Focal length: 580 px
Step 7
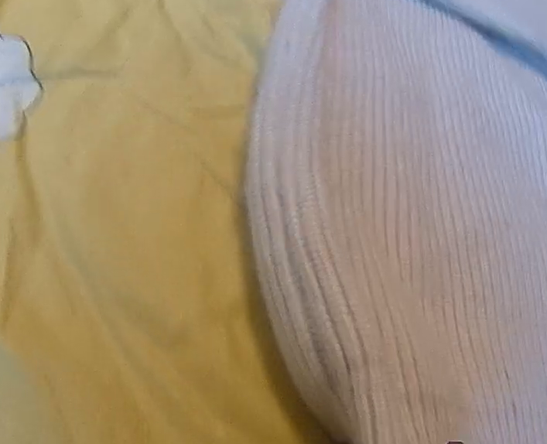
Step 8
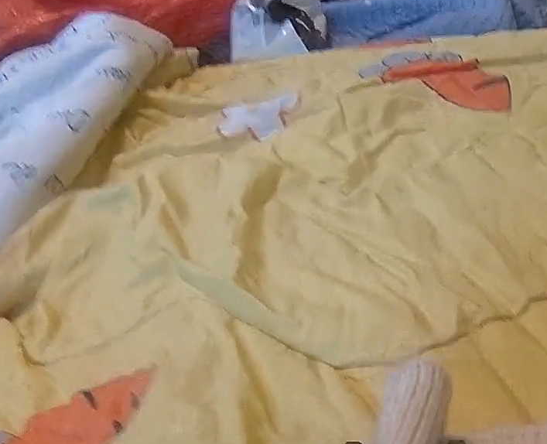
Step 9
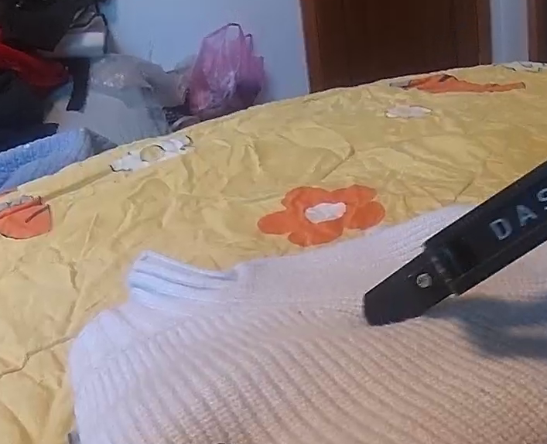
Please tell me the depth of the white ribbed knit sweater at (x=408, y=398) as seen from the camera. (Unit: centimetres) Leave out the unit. 14.7
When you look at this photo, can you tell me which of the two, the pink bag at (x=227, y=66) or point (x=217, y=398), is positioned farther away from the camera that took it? pink bag at (x=227, y=66)
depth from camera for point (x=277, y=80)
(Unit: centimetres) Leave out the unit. 246.2
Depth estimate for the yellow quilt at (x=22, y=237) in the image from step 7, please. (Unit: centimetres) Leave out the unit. 15.3
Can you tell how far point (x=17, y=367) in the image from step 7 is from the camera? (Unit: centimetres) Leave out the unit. 13.3
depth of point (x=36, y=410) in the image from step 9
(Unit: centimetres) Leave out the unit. 27.5
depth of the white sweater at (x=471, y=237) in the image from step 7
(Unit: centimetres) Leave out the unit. 22.5
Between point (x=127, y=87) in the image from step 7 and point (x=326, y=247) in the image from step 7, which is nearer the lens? point (x=326, y=247) in the image from step 7
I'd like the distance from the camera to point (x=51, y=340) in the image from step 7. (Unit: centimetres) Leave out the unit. 14.1
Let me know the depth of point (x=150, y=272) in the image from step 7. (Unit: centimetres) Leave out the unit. 16.4
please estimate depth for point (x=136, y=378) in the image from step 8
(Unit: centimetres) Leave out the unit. 24.4
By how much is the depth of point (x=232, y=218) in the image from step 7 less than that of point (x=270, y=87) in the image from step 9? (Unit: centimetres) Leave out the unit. 227.0
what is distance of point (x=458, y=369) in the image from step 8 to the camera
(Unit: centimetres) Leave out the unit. 20.6
